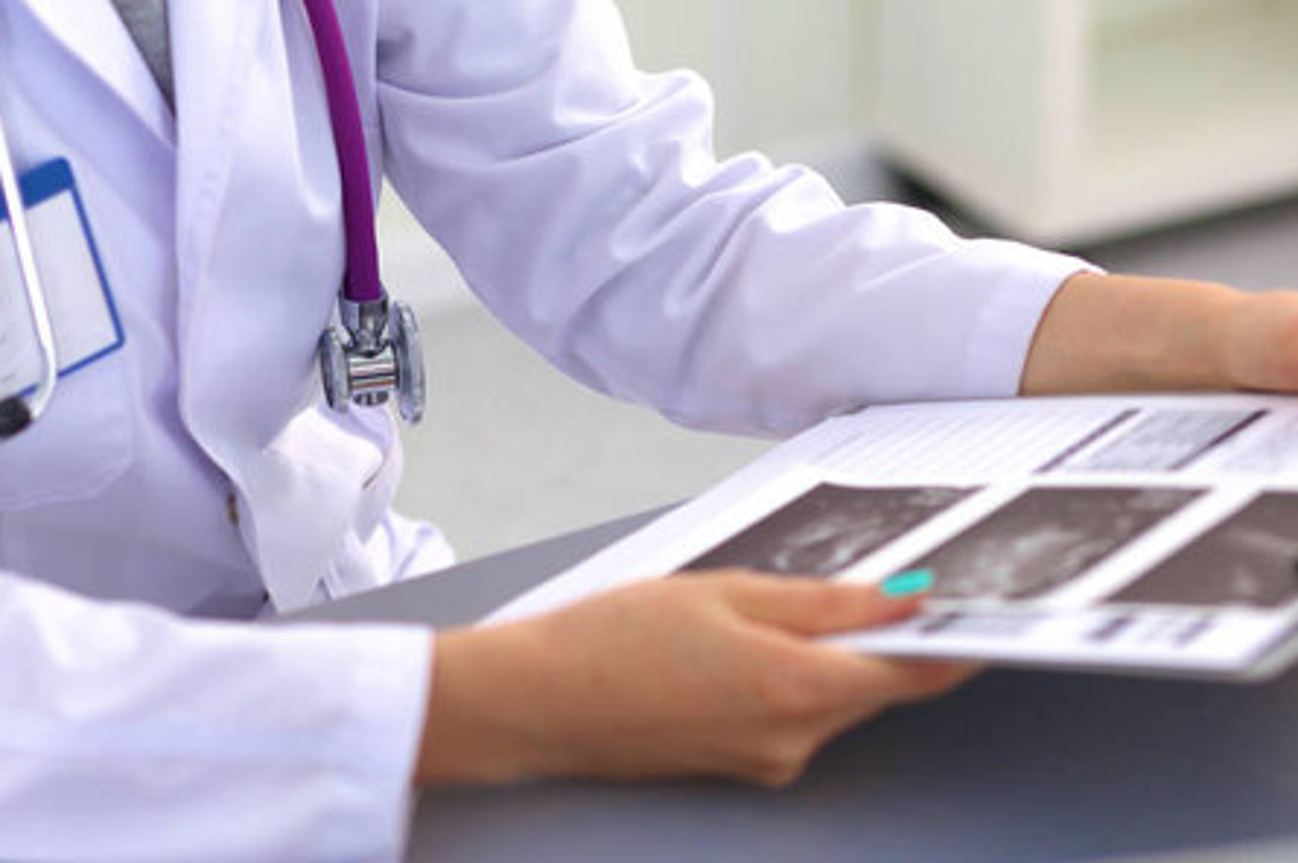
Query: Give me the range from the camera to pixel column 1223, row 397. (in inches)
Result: 43.3 in
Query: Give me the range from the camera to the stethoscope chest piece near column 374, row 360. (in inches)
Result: 48.6 in
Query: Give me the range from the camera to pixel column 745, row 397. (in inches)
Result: 48.6 in
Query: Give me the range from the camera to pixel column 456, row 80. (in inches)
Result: 49.9 in
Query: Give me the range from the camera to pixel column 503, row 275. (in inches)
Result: 51.7 in
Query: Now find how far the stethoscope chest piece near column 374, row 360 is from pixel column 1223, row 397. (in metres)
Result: 0.314 m
